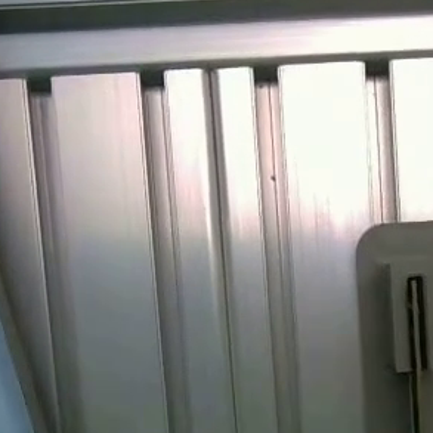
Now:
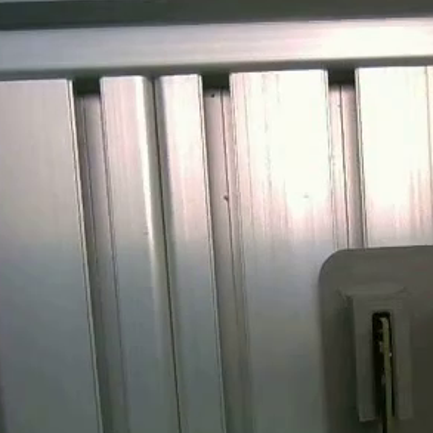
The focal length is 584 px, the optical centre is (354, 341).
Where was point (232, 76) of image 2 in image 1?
[280, 68]
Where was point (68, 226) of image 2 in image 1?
[136, 206]
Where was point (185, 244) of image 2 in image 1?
[238, 223]
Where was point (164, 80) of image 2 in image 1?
[220, 73]
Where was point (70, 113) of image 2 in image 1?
[137, 104]
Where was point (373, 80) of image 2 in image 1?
[405, 71]
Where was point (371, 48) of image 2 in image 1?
[403, 42]
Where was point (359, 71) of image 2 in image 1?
[393, 63]
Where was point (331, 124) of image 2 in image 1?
[368, 112]
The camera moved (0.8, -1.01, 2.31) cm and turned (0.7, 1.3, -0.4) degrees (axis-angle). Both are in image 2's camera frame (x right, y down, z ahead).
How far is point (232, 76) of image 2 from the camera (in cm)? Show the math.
Match in image 1: (280, 68)
Lens distortion: small
Corrected for the turn = (280, 68) rotated by (-0.7, -1.3, 0.4) degrees = (269, 75)
Disparity in x = 269 - 232 = 37 px
Pixels from centre = 269 - 354 = -85 px
Depth = (focal length * move right - pixels from centre * move ahead) / disparity = (584 * 0.8 - (-85) * 2.31) / 37 = (467.2 - (-196.35)) / 37 = 663.55 / 37 = 17.9 cm
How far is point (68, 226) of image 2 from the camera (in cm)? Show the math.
Match in image 1: (136, 206)
Lens distortion: small
Corrected for the turn = (136, 206) rotated by (-0.7, -1.3, 0.4) degrees = (122, 211)
Disparity in x = 122 - 68 = 54 px
Pixels from centre = 122 - 354 = -232 px
Depth = (focal length * move right - pixels from centre * move ahead) / disparity = (584 * 0.8 - (-232) * 2.31) / 54 = (467.2 - (-535.92)) / 54 = 1003.12 / 54 = 18.6 cm
